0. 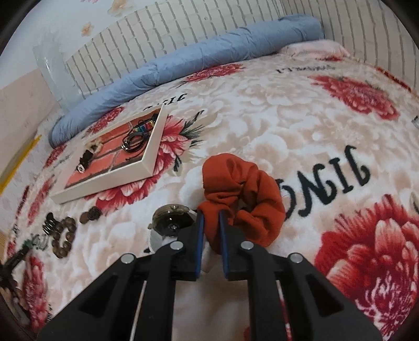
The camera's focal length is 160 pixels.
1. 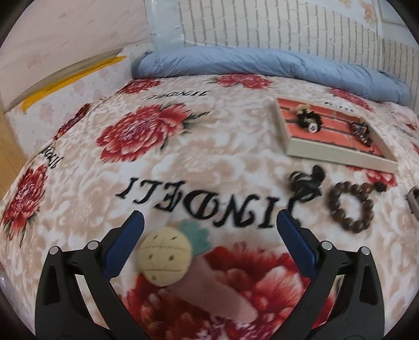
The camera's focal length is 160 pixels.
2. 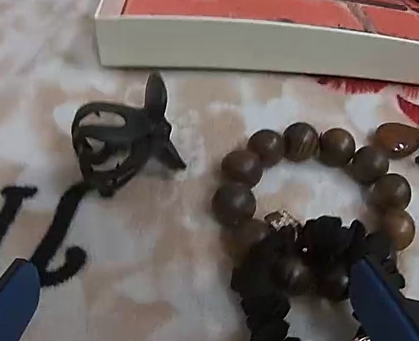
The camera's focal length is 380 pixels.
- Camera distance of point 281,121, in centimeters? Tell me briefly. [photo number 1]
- 29.6 cm or so.
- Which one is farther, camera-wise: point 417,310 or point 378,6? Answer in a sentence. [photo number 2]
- Point 378,6 is deeper.
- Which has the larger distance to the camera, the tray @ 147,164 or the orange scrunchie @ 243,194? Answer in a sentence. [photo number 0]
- The tray lies farther out.
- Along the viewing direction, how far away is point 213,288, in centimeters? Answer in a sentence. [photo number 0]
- Its depth is about 11.0 cm.
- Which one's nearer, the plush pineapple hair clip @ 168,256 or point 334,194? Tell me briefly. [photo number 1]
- the plush pineapple hair clip @ 168,256
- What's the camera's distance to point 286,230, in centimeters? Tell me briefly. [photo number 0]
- Looks like 12.6 cm.
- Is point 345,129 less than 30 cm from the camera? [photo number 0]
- yes
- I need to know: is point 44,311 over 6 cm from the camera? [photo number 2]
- yes
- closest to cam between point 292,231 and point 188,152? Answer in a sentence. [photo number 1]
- It's point 292,231.
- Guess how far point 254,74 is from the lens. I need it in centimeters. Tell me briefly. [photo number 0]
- Depth: 43.6 cm.
